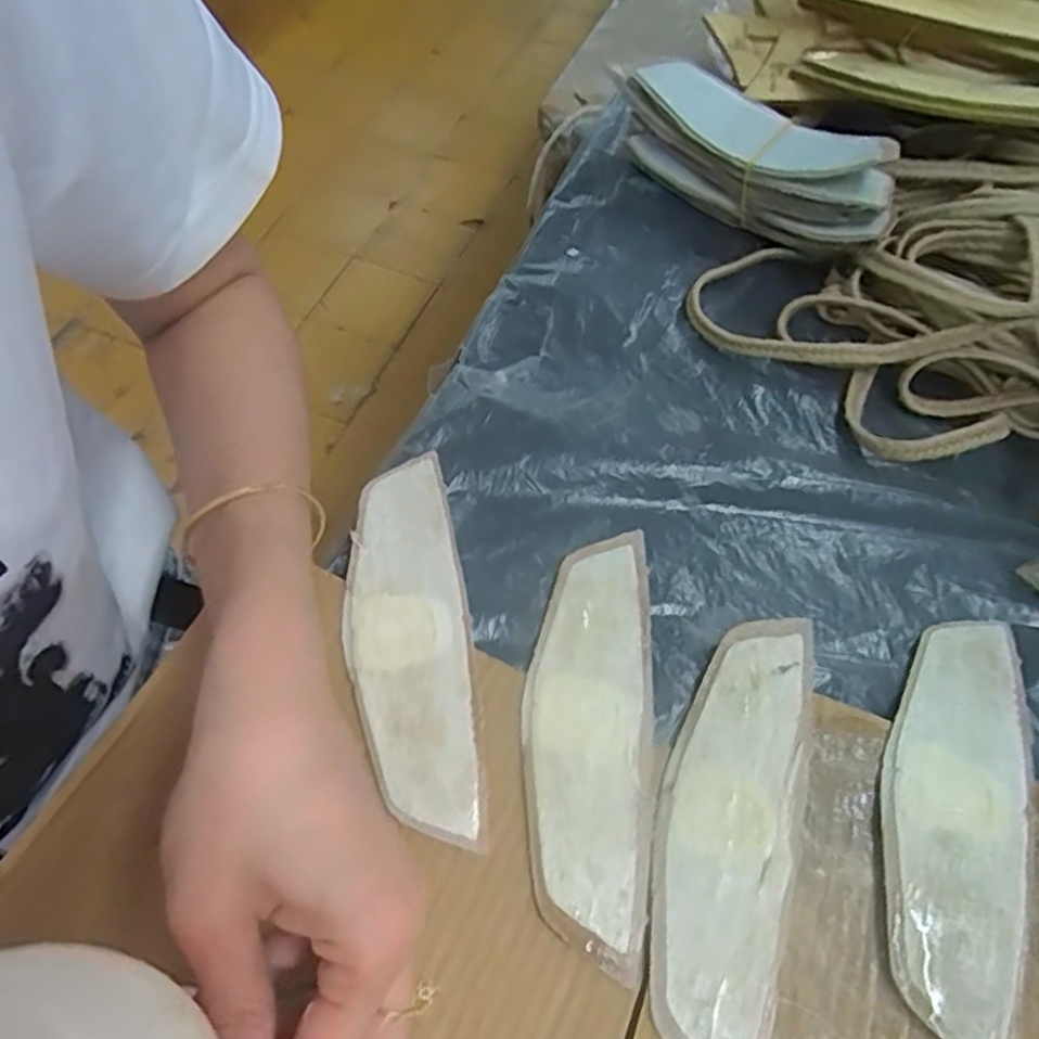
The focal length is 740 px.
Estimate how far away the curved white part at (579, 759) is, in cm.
30.1
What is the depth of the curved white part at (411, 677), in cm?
31.5
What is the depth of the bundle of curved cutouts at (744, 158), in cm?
44.5
